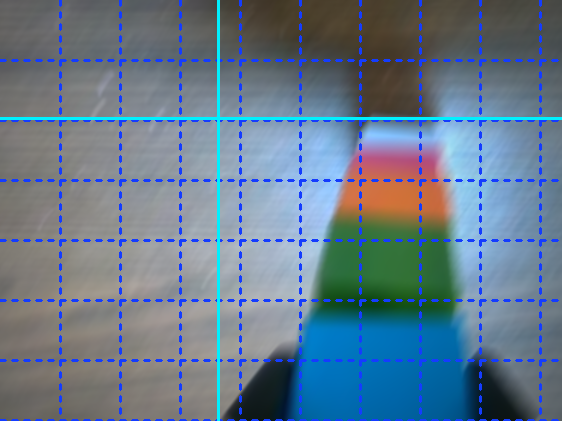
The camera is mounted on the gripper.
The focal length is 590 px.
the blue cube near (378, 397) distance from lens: 79 mm
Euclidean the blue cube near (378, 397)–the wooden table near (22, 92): 179 mm
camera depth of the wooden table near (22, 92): 213 mm
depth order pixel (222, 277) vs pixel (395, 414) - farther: pixel (222, 277)
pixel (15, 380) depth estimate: 277 mm
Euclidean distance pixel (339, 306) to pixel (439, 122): 107 mm
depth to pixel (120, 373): 265 mm
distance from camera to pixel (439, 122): 190 mm
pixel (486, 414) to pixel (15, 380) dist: 254 mm
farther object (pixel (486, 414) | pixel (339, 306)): pixel (339, 306)
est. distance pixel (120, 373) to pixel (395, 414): 210 mm
